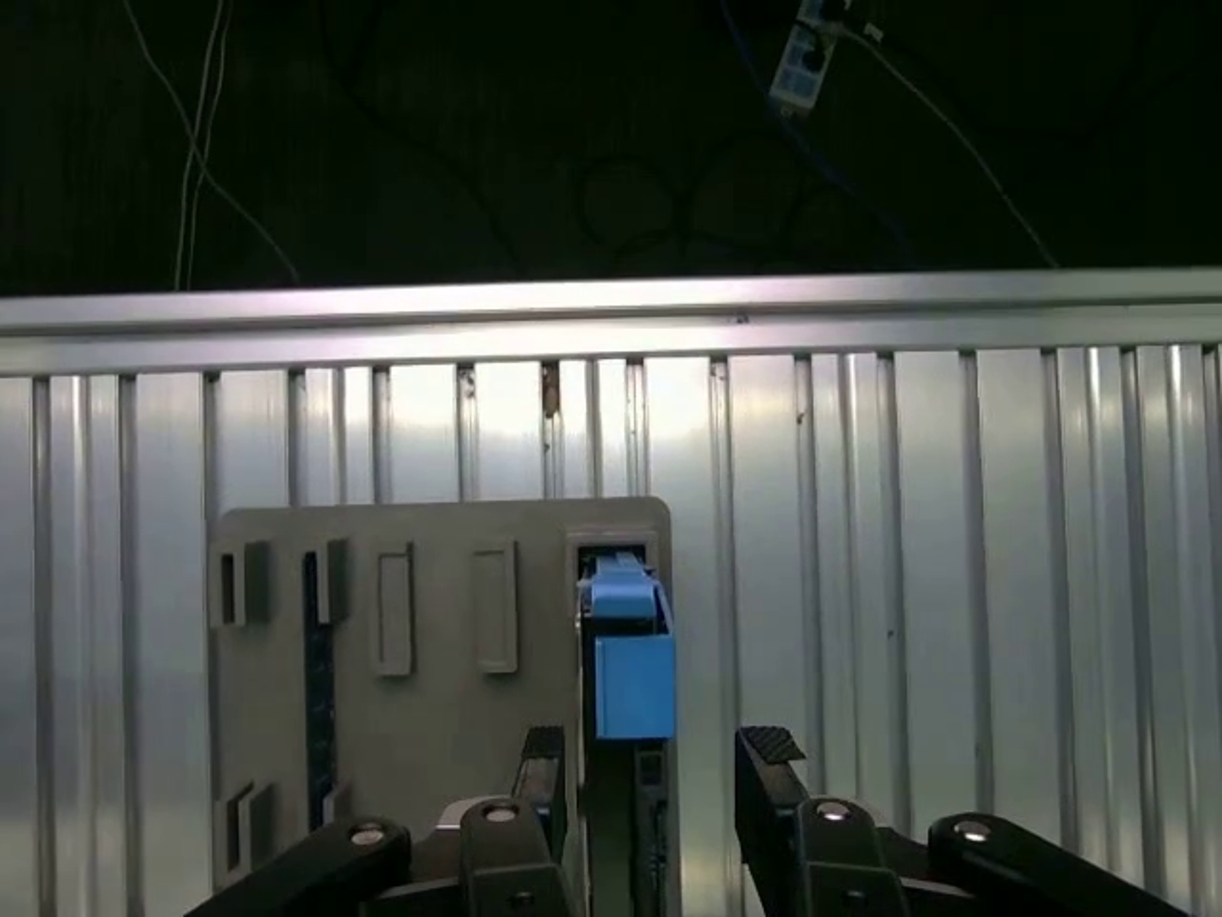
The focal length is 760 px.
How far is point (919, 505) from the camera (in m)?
0.360
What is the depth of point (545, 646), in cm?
34.5
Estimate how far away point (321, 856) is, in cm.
10.1
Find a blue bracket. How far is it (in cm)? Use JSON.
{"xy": [634, 663], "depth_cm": 19.5}
